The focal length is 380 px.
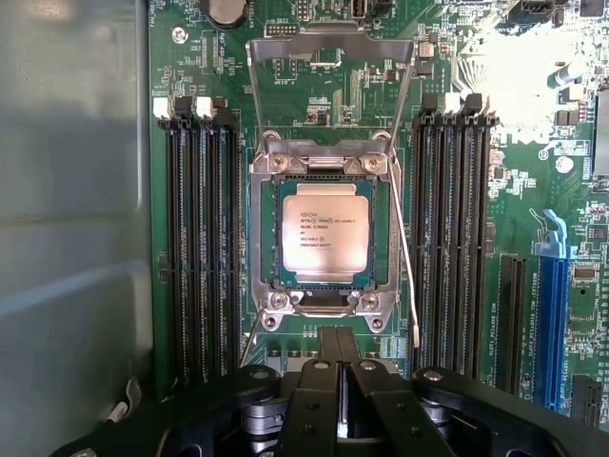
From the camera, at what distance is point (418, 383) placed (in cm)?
10.1

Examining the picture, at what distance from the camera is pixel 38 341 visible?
0.12m

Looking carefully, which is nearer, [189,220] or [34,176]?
[34,176]

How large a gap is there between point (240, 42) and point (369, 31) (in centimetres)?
6.5

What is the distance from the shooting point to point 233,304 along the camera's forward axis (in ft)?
0.64

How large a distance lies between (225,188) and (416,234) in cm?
10.0

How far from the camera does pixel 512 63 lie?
0.18 meters

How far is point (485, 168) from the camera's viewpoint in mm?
184

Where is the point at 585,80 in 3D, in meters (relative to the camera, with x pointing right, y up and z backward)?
(0.140, 0.076, -0.184)

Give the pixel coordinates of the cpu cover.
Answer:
[329, 49]

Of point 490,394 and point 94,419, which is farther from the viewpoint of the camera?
point 94,419

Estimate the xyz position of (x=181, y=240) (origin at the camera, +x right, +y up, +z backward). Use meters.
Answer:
(-0.063, -0.004, -0.194)

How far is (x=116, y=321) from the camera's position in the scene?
0.17m

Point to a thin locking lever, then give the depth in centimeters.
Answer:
(413, 312), 19.1 centimeters

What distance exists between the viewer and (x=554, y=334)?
0.18 m

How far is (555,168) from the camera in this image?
0.19 meters

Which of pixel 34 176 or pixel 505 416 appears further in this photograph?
pixel 34 176

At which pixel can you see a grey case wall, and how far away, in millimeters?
(72, 229), 136 millimeters

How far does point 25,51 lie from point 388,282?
0.17m

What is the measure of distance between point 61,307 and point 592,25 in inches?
10.46
